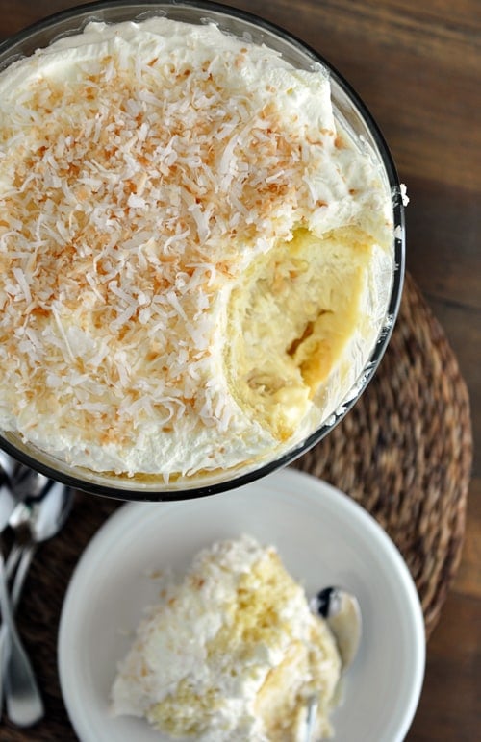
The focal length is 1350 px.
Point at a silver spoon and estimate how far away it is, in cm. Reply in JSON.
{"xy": [341, 620], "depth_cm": 67.4}
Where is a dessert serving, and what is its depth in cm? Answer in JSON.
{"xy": [231, 653], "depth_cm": 64.5}
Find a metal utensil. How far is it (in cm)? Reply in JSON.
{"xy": [37, 529], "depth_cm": 67.3}
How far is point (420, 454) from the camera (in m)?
0.687
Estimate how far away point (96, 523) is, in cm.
68.6
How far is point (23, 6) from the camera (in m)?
0.687
